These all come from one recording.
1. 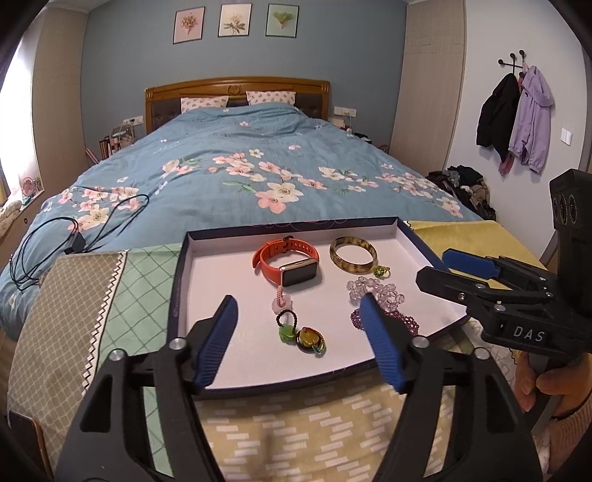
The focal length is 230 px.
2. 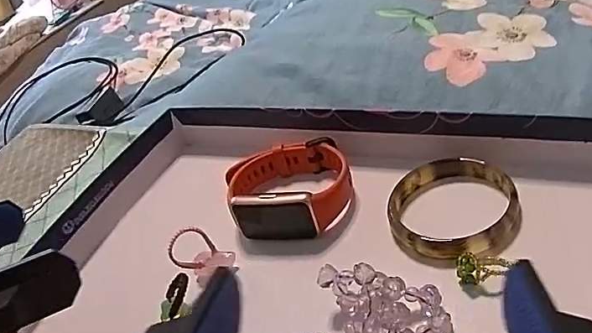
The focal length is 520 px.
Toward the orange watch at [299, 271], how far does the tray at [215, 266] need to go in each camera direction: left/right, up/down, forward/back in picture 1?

9.7cm right, 0.2cm down and 1.7cm back

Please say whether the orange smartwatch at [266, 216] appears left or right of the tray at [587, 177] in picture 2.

left

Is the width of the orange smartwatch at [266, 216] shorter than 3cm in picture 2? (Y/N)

N

